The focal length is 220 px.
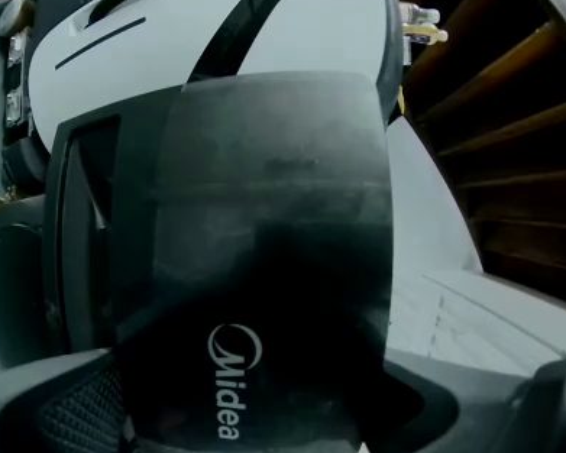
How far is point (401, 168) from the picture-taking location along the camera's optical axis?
5.214 feet

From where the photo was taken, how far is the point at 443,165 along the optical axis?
154.4cm

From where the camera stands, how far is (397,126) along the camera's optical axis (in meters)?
1.56

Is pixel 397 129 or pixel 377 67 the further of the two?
pixel 397 129

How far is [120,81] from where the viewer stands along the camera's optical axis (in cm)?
27.8

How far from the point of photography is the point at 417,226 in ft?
5.39

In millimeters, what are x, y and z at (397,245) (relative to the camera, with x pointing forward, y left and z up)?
(1673, -905, -138)

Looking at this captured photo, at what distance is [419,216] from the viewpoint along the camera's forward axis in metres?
1.63

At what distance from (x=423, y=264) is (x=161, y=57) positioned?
2050 millimetres

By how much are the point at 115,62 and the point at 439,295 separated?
10.391ft

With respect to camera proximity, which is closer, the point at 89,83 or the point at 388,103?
the point at 89,83

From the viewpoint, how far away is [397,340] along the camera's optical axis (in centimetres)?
298.0

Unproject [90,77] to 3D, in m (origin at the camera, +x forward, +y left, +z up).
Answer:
(0.267, 0.337, 0.288)

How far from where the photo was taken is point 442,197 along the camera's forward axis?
160.1cm

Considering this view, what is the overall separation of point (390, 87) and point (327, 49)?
6.15 inches

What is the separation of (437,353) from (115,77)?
336.6 centimetres

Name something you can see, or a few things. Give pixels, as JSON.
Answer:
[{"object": "wooden staircase", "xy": [511, 90]}, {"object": "Midea logo", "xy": [229, 379]}]
